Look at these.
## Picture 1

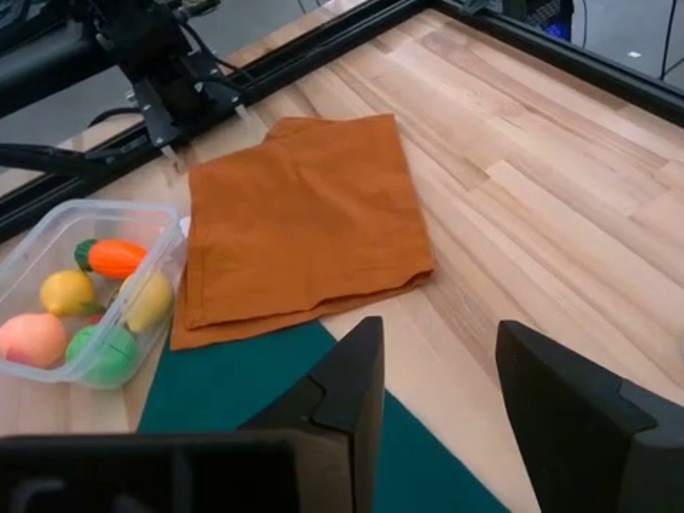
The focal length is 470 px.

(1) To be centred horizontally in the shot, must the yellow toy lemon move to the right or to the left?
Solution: right
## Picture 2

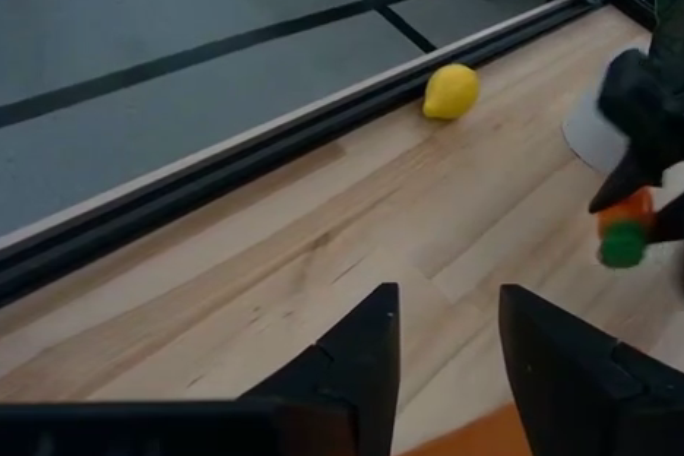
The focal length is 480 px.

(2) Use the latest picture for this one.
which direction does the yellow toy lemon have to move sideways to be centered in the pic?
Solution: left
